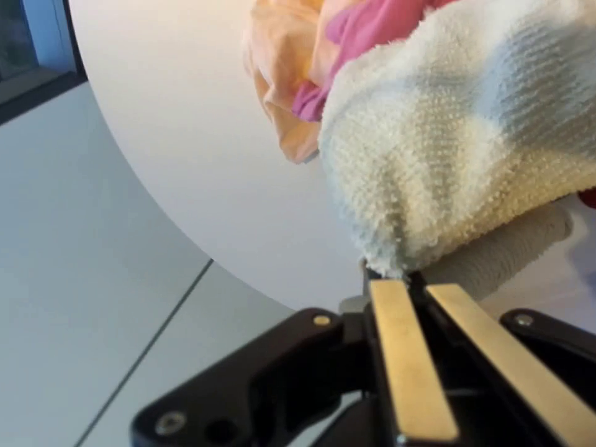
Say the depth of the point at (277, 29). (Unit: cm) 50.2 cm.
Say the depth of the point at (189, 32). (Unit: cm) 60.6 cm.
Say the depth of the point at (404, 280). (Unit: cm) 15.1 cm.
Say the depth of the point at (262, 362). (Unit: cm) 10.0 cm.
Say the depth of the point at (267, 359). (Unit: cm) 10.1 cm.
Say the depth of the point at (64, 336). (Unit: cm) 110.7 cm.
